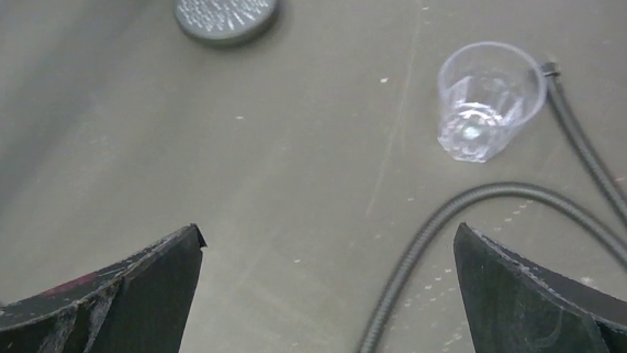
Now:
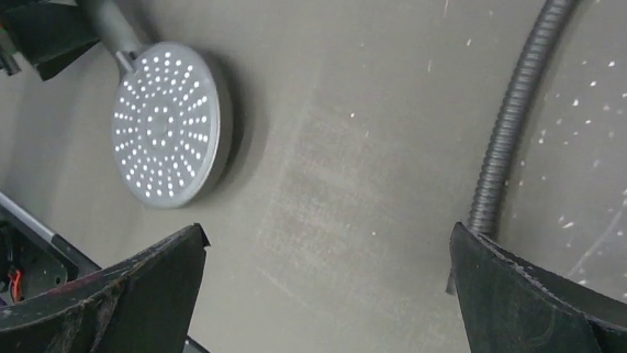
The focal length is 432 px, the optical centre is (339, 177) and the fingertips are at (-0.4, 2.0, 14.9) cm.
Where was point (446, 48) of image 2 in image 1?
[363, 235]
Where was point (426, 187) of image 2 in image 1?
[337, 319]
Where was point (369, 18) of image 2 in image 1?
[320, 201]
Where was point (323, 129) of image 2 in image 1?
[274, 265]
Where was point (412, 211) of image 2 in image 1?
[326, 334]
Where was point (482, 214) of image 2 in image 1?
[369, 343]
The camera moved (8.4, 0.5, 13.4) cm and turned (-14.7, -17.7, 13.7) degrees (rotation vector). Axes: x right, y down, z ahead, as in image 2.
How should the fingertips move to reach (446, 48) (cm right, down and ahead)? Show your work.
In image 1: (363, 235)
Lens distortion: small
Corrected for the turn = (363, 235) rotated by (14.7, 17.7, -13.7) degrees = (504, 99)
Parallax in x = 504 − 446 = 58 px
Pixels from centre = 504 − 339 = 165 px
Depth = (focal length × move right − pixels from centre × move ahead) ÷ parallax = (432 × 8.4 − 165 × 13.4) ÷ 58 = (3628.8 − 2211) ÷ 58 = 1417.8 ÷ 58 = 24.4 cm
Right of the camera = (x − centre x) × depth ÷ focal length = (446 − 339) × 24.4 ÷ 432 = 6.0 cm
Down from the camera = (y − centre y) × depth ÷ focal length = (48 − 177) × 24.4 ÷ 432 = -7.3 cm
Offset = (right, down, depth) − fingertips = (6.0, -7.3, 24.4) − (-0.4, 2.0, 14.9) = (6.4, -9.3, 9.5) cm
Between the fingers? no
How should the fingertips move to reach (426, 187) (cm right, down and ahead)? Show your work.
In image 1: (337, 319)
Lens distortion: small
Corrected for the turn = (337, 319) rotated by (14.7, 17.7, -13.7) degrees = (492, 188)
Parallax in x = 492 − 426 = 66 px
Pixels from centre = 492 − 339 = 153 px
Depth = (focal length × move right − pixels from centre × move ahead) ÷ parallax = (432 × 8.4 − 153 × 13.4) ÷ 66 = (3628.8 − 2050.2) ÷ 66 = 1578.6 ÷ 66 = 23.9 cm
Right of the camera = (x − centre x) × depth ÷ focal length = (426 − 339) × 23.9 ÷ 432 = 4.8 cm
Down from the camera = (y − centre y) × depth ÷ focal length = (187 − 177) × 23.9 ÷ 432 = 0.6 cm
Offset = (right, down, depth) − fingertips = (4.8, 0.6, 23.9) − (-0.4, 2.0, 14.9) = (5.2, -1.4, 9.0) cm
Between the fingers? no
